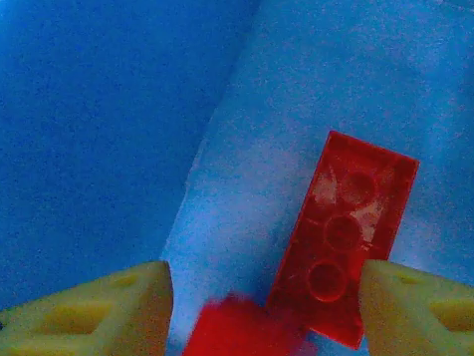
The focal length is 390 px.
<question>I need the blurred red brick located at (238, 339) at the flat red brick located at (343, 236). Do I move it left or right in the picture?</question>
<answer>right</answer>
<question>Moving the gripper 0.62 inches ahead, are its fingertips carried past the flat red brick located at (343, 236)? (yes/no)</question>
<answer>no</answer>
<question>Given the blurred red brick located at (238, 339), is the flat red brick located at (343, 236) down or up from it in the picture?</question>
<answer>up</answer>
